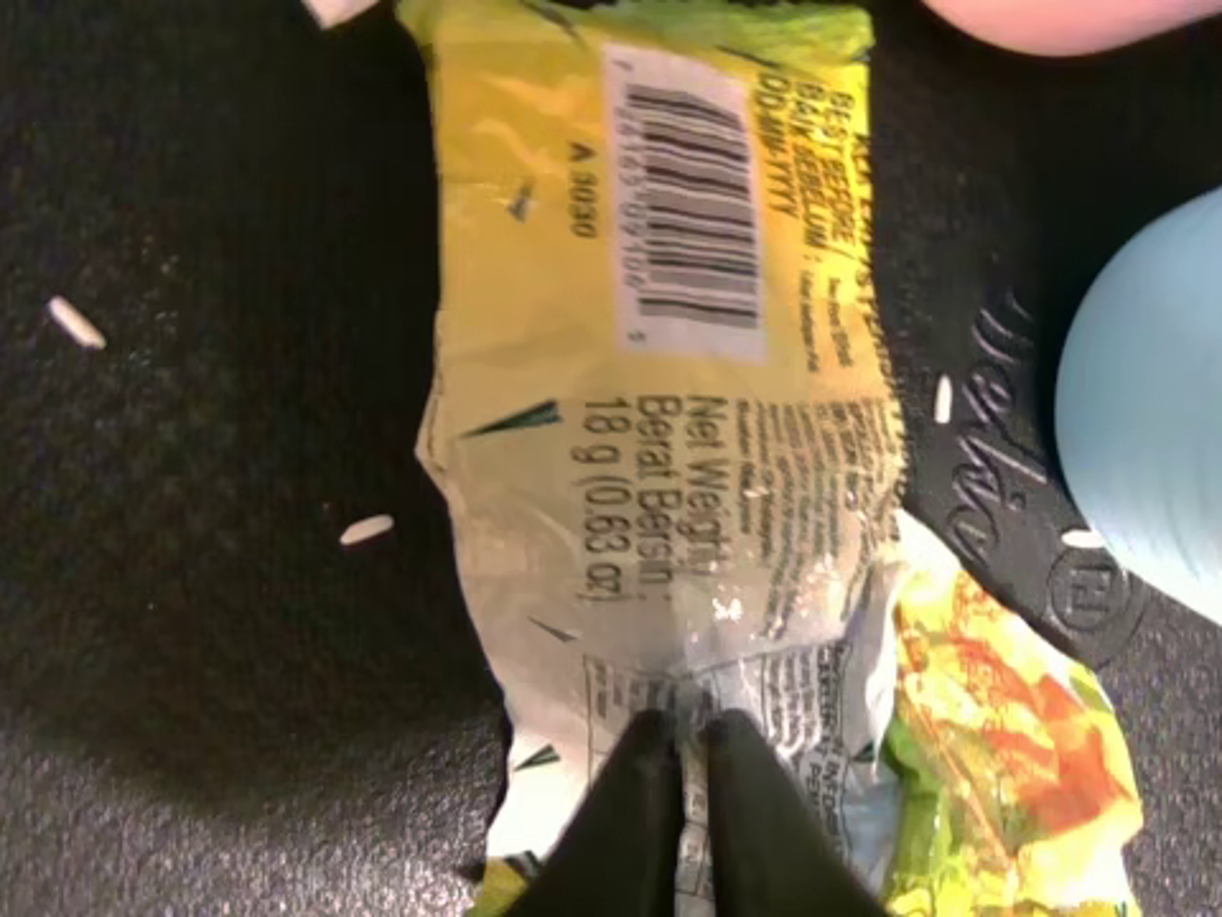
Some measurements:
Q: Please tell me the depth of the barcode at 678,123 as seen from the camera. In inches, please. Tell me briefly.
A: The barcode at 678,123 has a depth from the camera of 3.4 inches.
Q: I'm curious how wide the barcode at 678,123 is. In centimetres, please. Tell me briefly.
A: In reality, the barcode at 678,123 is 1.5 centimetres wide.
